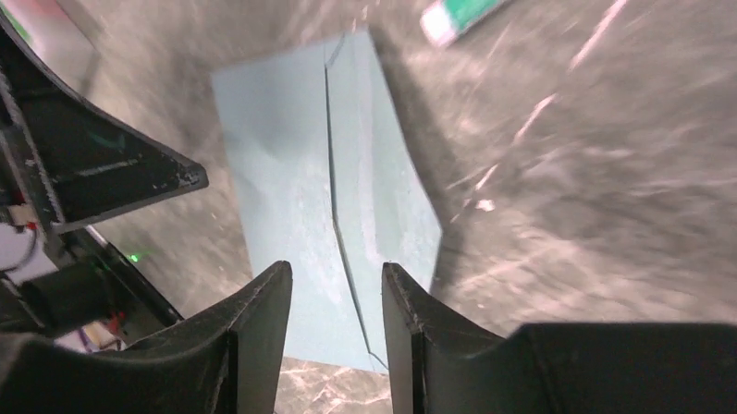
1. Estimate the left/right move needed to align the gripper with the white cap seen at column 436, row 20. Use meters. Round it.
0.05 right
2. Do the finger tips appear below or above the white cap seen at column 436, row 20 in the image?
below
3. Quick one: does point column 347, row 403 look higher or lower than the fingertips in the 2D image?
lower
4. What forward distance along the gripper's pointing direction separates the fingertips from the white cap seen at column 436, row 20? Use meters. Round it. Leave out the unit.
0.12
